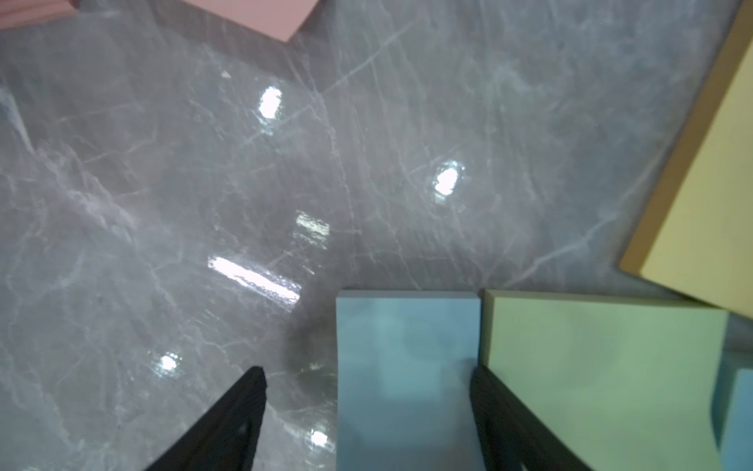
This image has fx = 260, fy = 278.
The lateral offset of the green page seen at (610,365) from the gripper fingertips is 84 mm right.
